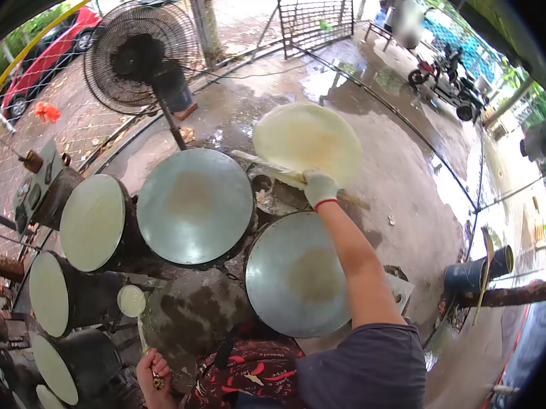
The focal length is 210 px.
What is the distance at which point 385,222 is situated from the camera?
62.20 inches

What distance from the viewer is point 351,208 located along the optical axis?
1.551 m

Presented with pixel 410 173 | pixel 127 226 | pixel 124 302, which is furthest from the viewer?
pixel 410 173

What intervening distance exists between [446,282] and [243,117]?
2.671 meters

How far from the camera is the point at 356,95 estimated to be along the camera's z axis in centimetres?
214.7

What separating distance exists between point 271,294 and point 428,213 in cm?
193.7

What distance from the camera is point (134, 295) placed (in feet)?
1.509

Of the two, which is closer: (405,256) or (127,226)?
(127,226)

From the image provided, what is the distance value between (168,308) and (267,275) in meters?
1.077

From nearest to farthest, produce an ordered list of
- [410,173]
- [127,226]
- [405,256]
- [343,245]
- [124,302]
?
[343,245]
[124,302]
[127,226]
[405,256]
[410,173]

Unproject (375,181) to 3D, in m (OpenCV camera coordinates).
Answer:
(0.922, -0.210, 1.720)

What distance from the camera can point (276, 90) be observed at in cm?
203.4

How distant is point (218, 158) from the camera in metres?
0.685

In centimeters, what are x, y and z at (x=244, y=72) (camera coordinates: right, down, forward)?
(-29.9, -150.4, 201.7)

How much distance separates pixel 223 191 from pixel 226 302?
0.941m

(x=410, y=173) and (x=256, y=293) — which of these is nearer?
(x=256, y=293)

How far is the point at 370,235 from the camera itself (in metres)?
1.493

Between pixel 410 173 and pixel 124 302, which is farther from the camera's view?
pixel 410 173

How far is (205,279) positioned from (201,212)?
86.1 centimetres

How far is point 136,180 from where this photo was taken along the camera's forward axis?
1.512 metres

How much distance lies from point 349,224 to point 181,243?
1.563 ft

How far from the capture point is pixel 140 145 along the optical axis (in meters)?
1.624

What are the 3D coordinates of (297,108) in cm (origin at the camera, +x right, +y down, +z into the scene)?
(9.9, -36.5, 73.4)
